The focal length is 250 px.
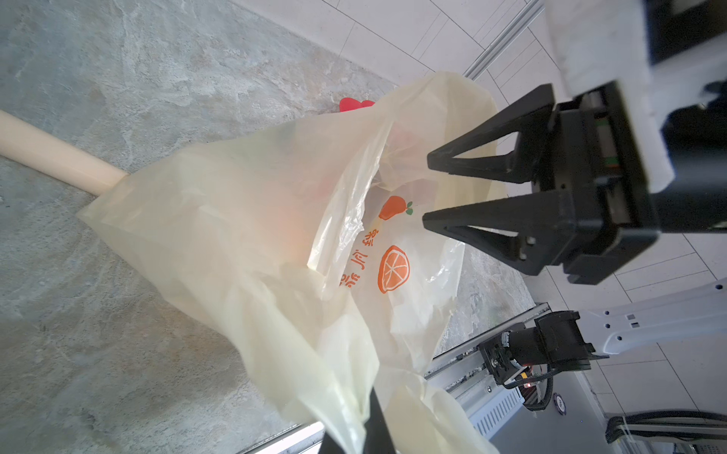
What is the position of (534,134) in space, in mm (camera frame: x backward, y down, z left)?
(-154, -58, -110)

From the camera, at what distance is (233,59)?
1.350ft

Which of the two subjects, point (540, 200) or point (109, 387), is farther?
point (109, 387)

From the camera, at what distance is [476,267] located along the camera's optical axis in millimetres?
611

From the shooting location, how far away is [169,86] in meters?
0.33

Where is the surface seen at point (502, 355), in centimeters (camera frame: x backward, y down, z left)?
(-49.5, 21.6, -29.0)

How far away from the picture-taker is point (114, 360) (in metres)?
0.21

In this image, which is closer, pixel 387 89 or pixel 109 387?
pixel 109 387

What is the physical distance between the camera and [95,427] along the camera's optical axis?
191 mm

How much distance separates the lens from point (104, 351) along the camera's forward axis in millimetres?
210

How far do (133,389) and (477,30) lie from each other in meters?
1.03

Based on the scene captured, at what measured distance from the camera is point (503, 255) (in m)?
0.17

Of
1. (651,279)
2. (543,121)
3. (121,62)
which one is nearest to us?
(543,121)

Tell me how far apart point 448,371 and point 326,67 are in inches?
24.04

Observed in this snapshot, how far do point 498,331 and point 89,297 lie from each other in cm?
65.3

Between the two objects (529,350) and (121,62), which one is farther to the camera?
(529,350)

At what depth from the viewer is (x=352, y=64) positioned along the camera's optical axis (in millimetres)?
622

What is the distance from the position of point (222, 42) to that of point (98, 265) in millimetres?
369

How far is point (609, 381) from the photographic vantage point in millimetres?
664

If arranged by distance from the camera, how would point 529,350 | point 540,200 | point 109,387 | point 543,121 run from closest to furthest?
1. point 540,200
2. point 543,121
3. point 109,387
4. point 529,350

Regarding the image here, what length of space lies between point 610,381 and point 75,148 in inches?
44.02

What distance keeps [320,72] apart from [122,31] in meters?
0.32

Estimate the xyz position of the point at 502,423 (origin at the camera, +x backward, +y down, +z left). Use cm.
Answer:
(-43.1, 29.7, -25.4)
